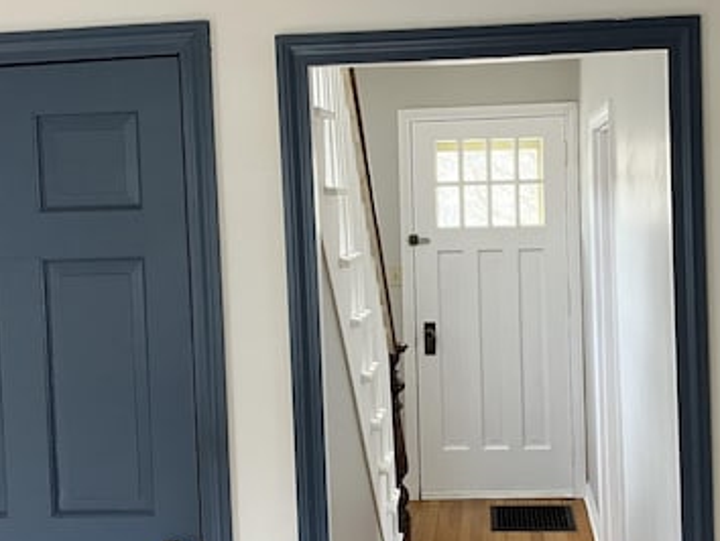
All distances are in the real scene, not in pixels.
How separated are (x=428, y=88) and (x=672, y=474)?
9.41ft

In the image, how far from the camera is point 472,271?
4535 mm

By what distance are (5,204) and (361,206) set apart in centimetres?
146

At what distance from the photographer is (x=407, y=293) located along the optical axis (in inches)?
180

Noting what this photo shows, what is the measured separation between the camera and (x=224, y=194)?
188 centimetres

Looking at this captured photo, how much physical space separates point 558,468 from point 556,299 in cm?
89

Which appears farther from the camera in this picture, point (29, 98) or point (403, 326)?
point (403, 326)

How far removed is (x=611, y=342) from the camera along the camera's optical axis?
136 inches

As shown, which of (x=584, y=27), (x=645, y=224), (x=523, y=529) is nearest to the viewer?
(x=584, y=27)

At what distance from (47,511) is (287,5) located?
3.89ft

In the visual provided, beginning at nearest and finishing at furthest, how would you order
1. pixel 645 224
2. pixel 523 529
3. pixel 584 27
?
1. pixel 584 27
2. pixel 645 224
3. pixel 523 529

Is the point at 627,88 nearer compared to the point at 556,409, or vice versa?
the point at 627,88

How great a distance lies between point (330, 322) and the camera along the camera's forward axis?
2.56 metres

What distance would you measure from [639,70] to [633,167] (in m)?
0.29

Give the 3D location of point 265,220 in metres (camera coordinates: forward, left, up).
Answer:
(1.87, 0.20, 0.11)

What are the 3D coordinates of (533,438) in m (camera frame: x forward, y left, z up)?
(4.57, -0.91, -0.87)

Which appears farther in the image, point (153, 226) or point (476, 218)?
point (476, 218)

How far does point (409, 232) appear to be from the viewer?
457 centimetres

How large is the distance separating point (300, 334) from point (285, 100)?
0.49 m

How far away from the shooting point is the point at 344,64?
6.03 ft

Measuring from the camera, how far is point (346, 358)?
273 centimetres

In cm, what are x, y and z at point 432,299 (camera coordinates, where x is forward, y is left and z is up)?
(457, -38, -15)

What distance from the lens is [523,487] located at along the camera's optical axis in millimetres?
4613
